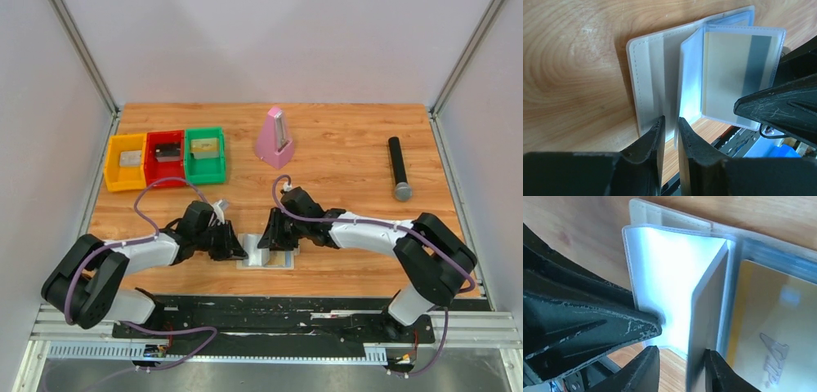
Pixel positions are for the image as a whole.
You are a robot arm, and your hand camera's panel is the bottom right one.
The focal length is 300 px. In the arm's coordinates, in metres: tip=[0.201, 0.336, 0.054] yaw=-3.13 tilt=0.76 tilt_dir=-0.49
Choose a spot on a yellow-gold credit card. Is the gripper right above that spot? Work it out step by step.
Yellow-gold credit card: pixel (794, 340)
Going straight down, the gripper lands at: (715, 329)
Error right in the image ~ 0.044 m
Error up in the image ~ 0.010 m (measured in the arm's xy plane; from this camera angle, the point appears below the landing spot)
Image right, in the arm's axes = (cos(yaw), sin(yaw)) = (cos(-3.13), sin(-3.13)) = (-1.000, -0.012)
Image up, in the arm's axes = (-sin(yaw), cos(yaw)) = (0.012, -1.000)
Move = error right * image right + error up * image up = 0.044 * (-1.000, -0.012) + 0.010 * (0.012, -1.000) = (-0.044, -0.011) m
Target = tip + move = (0.201, 0.336) + (-0.044, -0.011) = (0.157, 0.325) m
Length of the move = sqrt((-0.044)**2 + (-0.011)**2) = 0.045 m
Lined up (within 0.02 m)? 0.045 >= 0.02, so no
